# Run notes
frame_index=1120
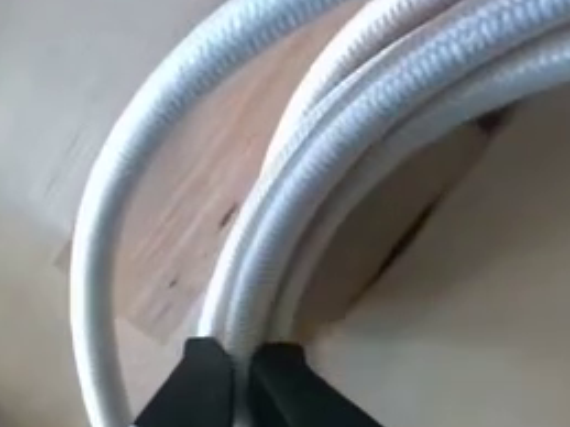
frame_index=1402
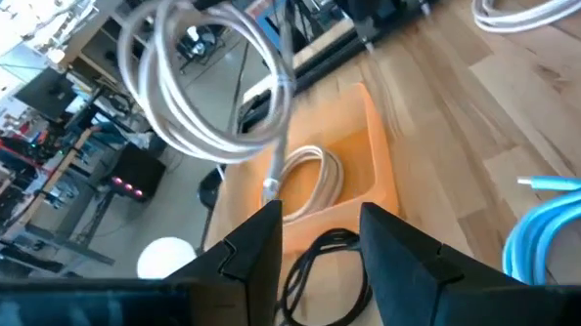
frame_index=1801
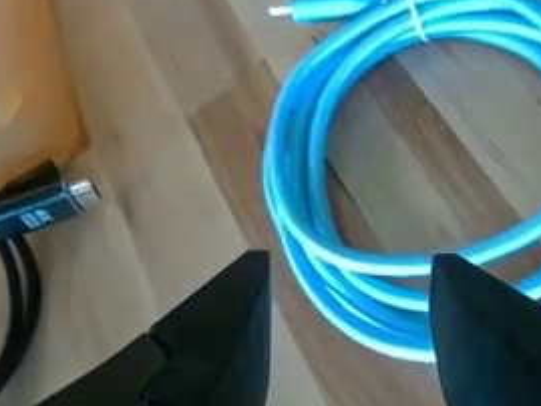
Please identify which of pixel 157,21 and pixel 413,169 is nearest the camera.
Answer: Pretty sure it's pixel 413,169.
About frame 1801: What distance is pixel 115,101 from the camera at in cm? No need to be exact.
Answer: The camera is 31 centimetres from pixel 115,101.
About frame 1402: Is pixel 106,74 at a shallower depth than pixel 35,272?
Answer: Nope.
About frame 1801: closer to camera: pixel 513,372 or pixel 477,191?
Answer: Pixel 513,372 is closer to the camera.
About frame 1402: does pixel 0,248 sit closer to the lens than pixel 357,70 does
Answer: Nope.
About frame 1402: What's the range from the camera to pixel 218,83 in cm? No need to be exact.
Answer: About 413 centimetres.
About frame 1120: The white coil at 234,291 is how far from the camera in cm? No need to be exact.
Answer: The depth is 10 centimetres.
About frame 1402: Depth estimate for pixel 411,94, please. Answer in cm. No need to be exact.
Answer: It's roughly 44 centimetres from the lens.
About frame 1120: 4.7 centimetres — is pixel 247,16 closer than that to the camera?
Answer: Nope.
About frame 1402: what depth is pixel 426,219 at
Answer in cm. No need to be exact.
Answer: It's roughly 32 centimetres from the lens.
